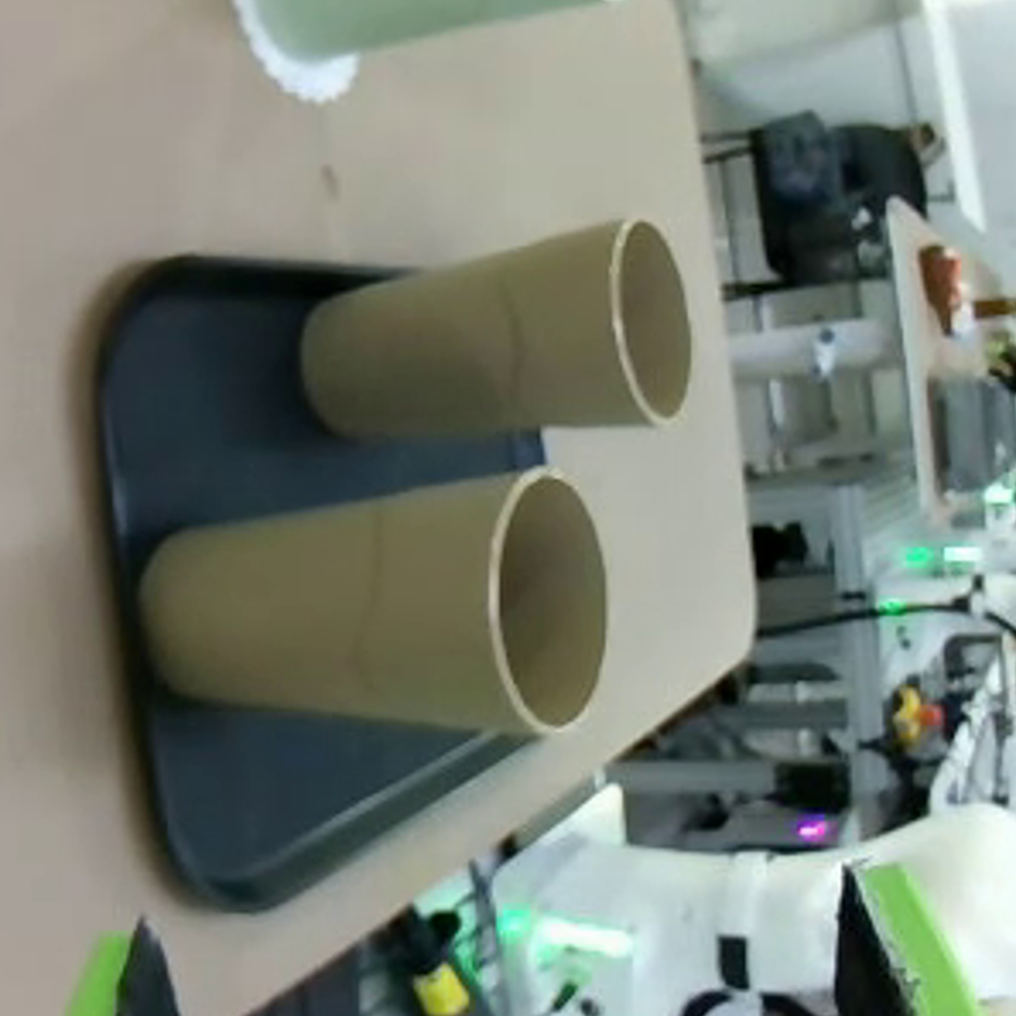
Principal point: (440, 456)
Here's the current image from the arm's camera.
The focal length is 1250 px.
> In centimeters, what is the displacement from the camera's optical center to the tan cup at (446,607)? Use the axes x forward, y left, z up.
(36.5, 0.0, -4.5)
